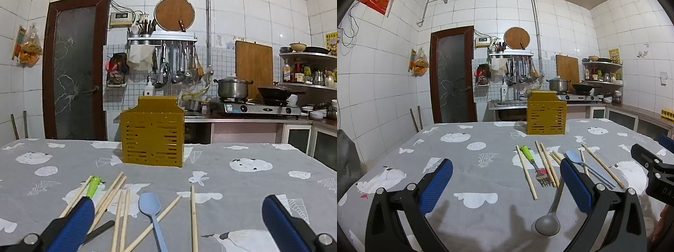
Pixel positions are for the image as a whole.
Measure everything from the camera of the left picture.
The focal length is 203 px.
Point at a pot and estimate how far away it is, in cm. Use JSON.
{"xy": [232, 88], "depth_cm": 144.1}
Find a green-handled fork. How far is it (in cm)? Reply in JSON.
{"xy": [93, 185], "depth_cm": 35.4}
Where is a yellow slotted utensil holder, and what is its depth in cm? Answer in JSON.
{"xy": [153, 136], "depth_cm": 47.8}
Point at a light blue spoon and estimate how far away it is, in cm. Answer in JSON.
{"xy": [156, 227], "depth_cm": 24.4}
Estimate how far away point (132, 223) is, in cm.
26.3
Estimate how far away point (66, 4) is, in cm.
142.3
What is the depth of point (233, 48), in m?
1.753
